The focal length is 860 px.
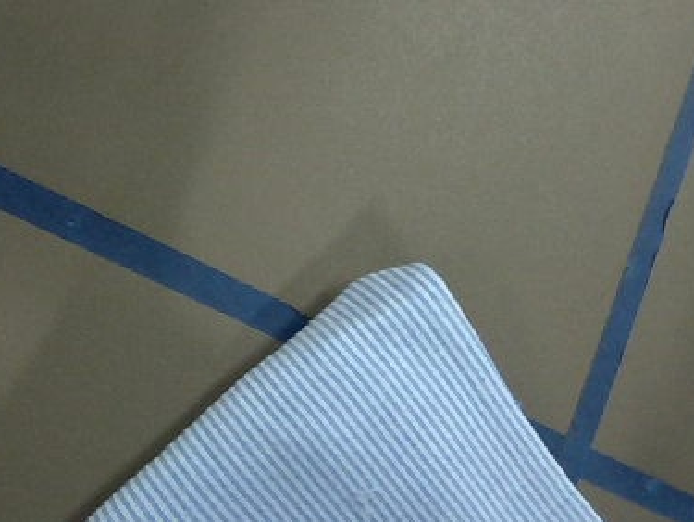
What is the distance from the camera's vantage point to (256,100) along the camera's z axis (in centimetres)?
23.2

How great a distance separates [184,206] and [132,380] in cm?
4.7

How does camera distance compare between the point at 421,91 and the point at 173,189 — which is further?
the point at 421,91

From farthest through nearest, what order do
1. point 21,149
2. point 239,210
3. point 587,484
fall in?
point 587,484 > point 239,210 > point 21,149

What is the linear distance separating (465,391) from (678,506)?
96mm

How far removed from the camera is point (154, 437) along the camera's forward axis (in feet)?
0.732

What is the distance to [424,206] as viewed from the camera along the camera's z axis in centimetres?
25.2

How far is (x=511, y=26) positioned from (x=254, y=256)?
106mm

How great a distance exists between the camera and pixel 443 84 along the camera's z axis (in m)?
0.253

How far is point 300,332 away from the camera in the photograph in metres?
0.231

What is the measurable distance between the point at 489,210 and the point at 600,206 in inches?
1.54

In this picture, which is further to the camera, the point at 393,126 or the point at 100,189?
the point at 393,126

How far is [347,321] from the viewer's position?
23.0 centimetres

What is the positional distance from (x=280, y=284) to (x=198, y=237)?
0.086 ft

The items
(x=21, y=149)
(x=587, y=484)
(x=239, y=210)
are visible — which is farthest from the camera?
(x=587, y=484)

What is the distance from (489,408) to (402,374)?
0.029 metres

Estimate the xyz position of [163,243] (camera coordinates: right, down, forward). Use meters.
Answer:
(-0.048, -0.005, 0.223)

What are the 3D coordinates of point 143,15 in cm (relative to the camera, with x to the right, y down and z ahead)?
(-5.3, -6.4, 21.9)

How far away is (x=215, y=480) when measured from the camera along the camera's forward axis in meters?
0.217

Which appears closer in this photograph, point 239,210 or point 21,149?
point 21,149

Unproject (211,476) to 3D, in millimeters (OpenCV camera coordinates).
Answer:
(-34, 54, 217)

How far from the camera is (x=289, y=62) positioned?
23.5cm

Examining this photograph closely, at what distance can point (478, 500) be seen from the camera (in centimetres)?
24.5
